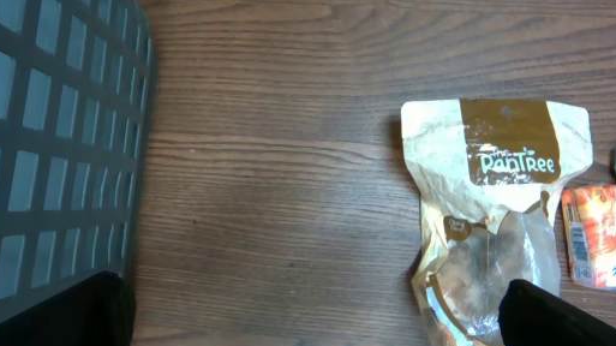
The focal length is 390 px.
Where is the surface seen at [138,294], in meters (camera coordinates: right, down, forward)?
(-0.140, 0.101, 0.328)

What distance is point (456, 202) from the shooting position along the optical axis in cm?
28.3

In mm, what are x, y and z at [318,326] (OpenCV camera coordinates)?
(9, 123, 319)

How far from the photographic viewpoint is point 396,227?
0.322 metres

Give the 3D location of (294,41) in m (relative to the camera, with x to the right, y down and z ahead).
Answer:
(-0.012, -0.116, 0.340)

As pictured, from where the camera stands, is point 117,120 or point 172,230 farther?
point 172,230

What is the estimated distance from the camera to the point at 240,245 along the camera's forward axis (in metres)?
0.327

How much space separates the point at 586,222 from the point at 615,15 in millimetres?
190

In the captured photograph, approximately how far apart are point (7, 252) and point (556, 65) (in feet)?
1.308

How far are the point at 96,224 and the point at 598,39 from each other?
42.1 cm

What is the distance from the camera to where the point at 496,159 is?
10.63 inches

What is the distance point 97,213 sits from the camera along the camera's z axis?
0.245m

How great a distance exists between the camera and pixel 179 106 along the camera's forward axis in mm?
339

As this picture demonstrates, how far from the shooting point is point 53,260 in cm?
20.0

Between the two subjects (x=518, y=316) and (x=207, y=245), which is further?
(x=207, y=245)

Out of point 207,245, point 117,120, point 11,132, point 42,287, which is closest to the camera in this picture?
point 11,132

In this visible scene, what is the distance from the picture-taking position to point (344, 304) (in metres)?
0.319

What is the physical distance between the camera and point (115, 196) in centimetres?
27.1

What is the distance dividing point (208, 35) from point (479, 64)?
9.43 inches

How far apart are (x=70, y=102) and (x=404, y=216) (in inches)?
9.72

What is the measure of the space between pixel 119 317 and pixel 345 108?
0.866 ft

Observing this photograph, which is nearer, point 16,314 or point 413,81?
point 16,314

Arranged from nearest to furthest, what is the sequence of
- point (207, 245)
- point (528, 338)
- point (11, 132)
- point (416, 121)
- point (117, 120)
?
1. point (528, 338)
2. point (11, 132)
3. point (117, 120)
4. point (416, 121)
5. point (207, 245)
